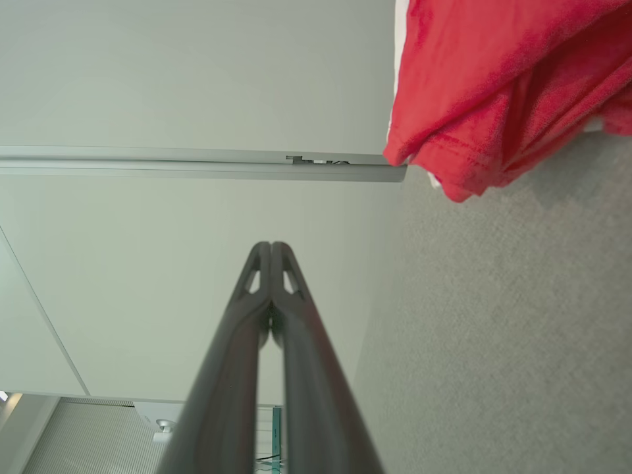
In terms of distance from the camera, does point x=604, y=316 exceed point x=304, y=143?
no

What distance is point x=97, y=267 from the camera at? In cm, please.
82.8 cm

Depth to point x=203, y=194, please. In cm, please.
72.8 cm

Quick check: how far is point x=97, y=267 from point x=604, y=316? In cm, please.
99.7 cm

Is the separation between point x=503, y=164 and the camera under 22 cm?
yes

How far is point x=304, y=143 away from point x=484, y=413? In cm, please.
57.2 cm

